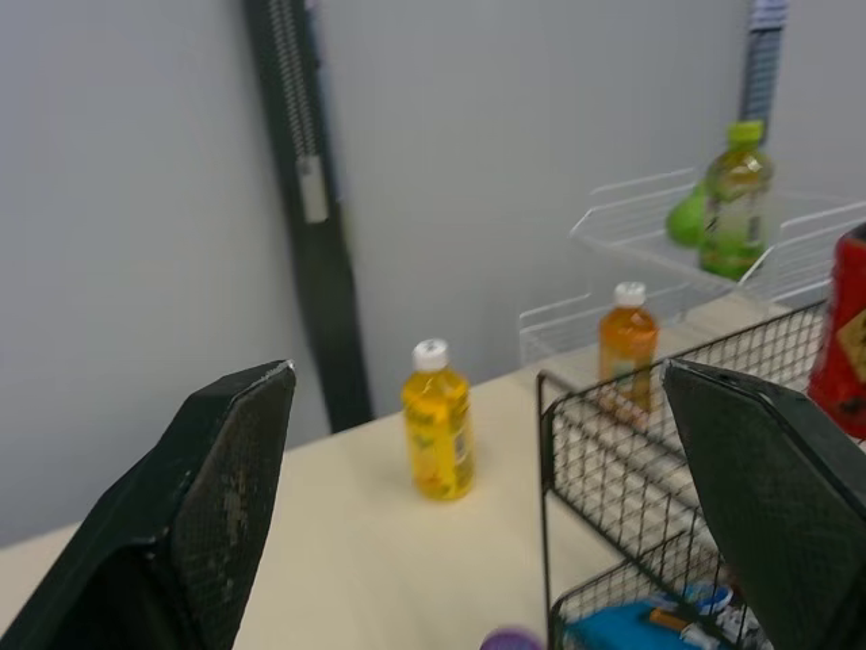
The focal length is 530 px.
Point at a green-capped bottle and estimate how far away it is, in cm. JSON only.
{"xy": [740, 172], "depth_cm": 49.8}
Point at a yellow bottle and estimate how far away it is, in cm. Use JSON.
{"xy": [440, 440], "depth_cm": 47.8}
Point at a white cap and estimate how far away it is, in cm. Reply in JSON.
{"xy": [430, 352], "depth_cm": 46.6}
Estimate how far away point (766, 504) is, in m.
0.07
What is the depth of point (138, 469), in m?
0.06
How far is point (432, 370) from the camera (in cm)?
46.9
